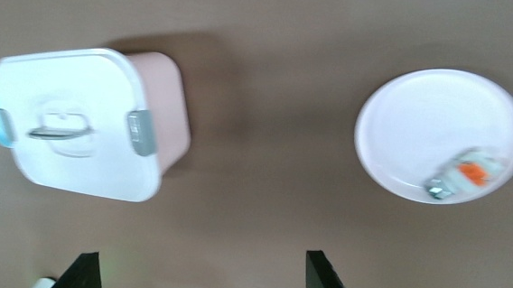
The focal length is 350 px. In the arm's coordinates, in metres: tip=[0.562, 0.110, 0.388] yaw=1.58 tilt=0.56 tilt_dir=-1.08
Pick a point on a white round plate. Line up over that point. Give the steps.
White round plate: at (429, 115)
Going straight down, the gripper lands at: (350, 83)
Offset right in the picture: about 0.102 m
Offset up in the picture: about -0.031 m
Picture right, in the arm's axes = (cos(yaw), sin(yaw)) = (cos(1.58), sin(1.58)) = (-0.009, 1.000)
Picture up, in the arm's axes = (-sin(yaw), cos(yaw)) = (-1.000, -0.009)
Move = offset right * picture right + offset up * picture up = 0.102 * (-0.009, 1.000) + (-0.031) * (-1.000, -0.009) = (0.030, 0.102) m
Target = tip + move = (0.562, 0.110) + (0.030, 0.102) = (0.592, 0.212) m
Length of the move = sqrt(0.030^2 + 0.102^2) = 0.106 m
Already lined up (within 0.02 m)? 0.106 >= 0.02, so no
